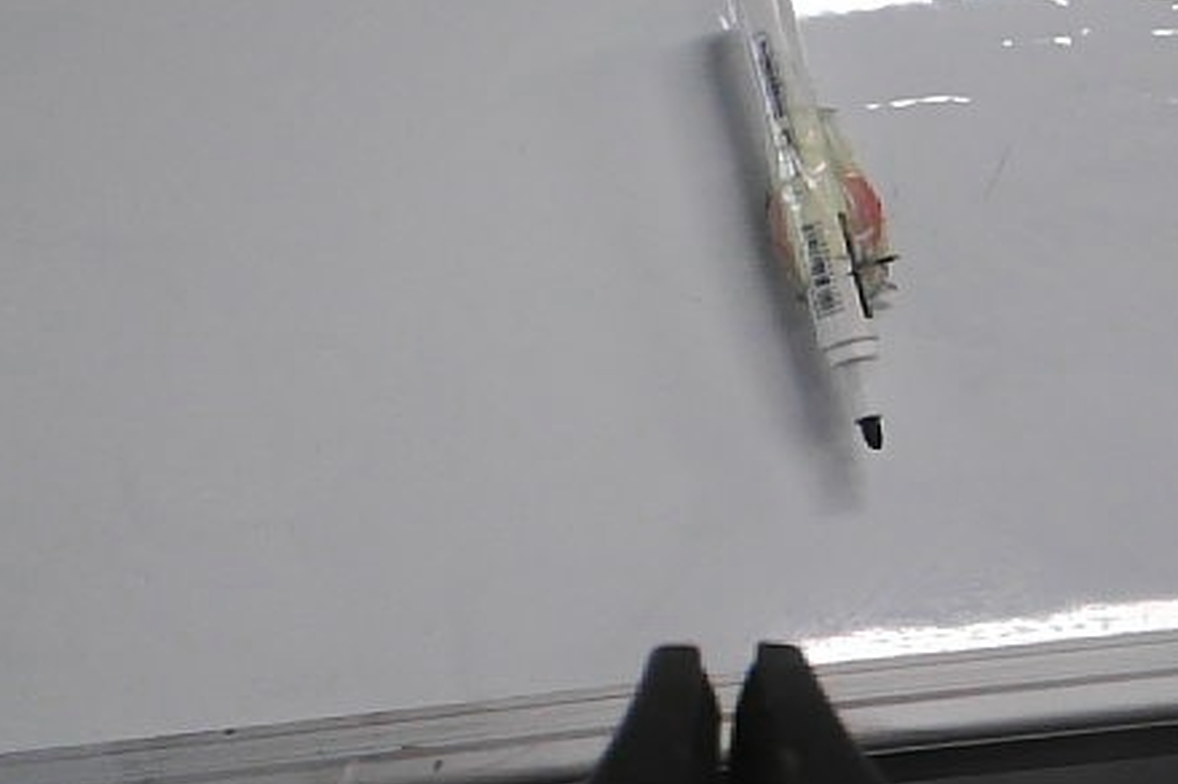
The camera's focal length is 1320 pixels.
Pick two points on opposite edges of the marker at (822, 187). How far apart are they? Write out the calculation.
Physical size ≈ 2.7 cm
Endpoints: (769, 205), (863, 174)
Size in the image = √((863 - 769)² + (205 - 174)²) = 99 px
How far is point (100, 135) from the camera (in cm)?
34.5
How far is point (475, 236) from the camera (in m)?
0.34
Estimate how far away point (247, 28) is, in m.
0.35
